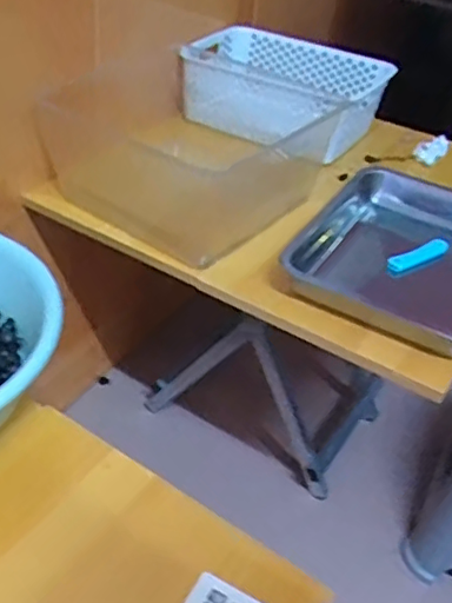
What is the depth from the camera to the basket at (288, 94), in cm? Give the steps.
Edge pixels: (178, 52), (376, 112)
Physical size across the line of sight ≈ 33.9 cm
Size in the image = sqrt((376 - 178)^2 + (112 - 52)^2) = 207 px
Focal length ≈ 670 px
Distance from the camera = focal length * physical size / size in the image = 670 * 33.9 / 207 = 109.7 cm
